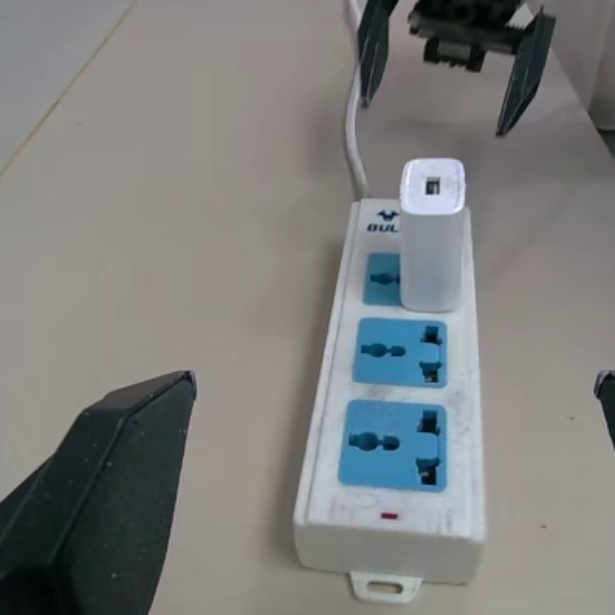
how wide would u say the white charger at (434, 186) is
I need it in centimeters. No need to be exact.
Answer: ~2 cm
real length of the white charger at (434, 186)? I need it in centimeters. No need to be exact.
Answer: ~6 cm
So how far away from us is the white charger at (434, 186) in this picture? I need it in centimeters. No need to be exact.
Answer: ~23 cm
